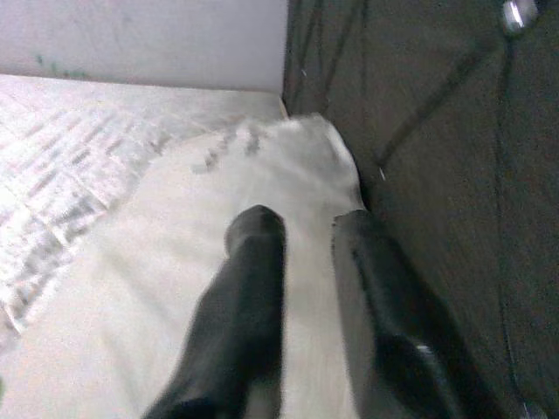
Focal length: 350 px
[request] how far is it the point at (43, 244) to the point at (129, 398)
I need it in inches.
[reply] Around 16.2 in
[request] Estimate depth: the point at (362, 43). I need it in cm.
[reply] Around 46.0 cm
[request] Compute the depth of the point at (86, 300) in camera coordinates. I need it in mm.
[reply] Around 237 mm
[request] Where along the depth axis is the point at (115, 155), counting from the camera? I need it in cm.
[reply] Around 75.6 cm
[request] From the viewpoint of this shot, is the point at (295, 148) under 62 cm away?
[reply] Yes
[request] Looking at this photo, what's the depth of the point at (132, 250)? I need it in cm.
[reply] Around 27.4 cm
